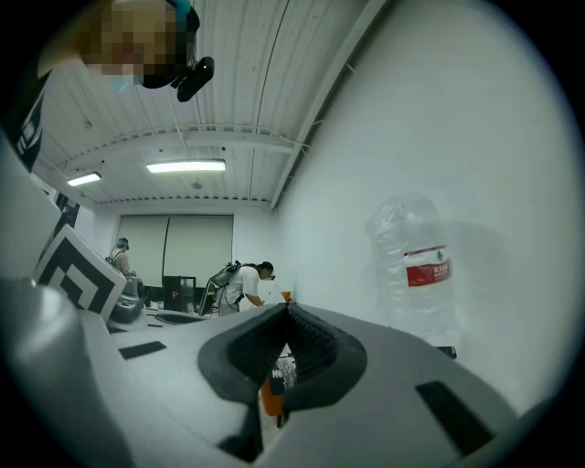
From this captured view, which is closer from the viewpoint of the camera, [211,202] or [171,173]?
[171,173]

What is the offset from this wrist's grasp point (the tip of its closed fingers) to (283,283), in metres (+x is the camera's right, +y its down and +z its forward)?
(-0.149, 0.911, 2.540)

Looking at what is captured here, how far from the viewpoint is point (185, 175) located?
7.022ft

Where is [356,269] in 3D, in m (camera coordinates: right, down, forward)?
(0.453, 0.236, 0.893)

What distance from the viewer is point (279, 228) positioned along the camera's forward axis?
3.196m

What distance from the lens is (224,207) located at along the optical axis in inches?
123.25

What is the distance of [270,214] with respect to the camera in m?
3.438

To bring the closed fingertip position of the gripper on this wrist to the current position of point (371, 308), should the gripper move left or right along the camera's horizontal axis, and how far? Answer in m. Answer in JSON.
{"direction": "right", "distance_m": 0.504}

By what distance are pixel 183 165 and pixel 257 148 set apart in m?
1.040

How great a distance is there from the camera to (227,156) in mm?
1925

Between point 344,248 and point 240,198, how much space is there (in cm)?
292.5

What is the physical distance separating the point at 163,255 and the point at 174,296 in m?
1.112

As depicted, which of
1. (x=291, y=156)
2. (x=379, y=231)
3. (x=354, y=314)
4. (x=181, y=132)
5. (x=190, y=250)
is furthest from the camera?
(x=190, y=250)

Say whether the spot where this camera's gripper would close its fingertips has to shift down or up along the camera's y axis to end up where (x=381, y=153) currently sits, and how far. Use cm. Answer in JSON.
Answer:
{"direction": "up", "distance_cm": 55.2}

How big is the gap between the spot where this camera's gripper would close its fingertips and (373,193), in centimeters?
89.7

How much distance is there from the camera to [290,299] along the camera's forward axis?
7.051 feet

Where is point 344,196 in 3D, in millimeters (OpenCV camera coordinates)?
(422, -316, 1050)

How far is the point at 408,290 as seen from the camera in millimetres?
310

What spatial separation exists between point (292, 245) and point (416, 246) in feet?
6.358

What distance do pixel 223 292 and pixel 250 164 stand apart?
203.4 cm

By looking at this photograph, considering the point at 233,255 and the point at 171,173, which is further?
the point at 233,255

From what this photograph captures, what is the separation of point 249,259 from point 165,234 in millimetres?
2245

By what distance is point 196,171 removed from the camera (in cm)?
209.6

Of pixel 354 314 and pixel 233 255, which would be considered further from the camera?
pixel 233 255

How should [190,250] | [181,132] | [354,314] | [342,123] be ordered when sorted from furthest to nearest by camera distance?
[190,250] → [181,132] → [342,123] → [354,314]

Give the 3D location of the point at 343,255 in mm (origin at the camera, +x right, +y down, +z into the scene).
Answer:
(408, 160, 1048)

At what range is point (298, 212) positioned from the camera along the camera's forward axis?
2.043 metres
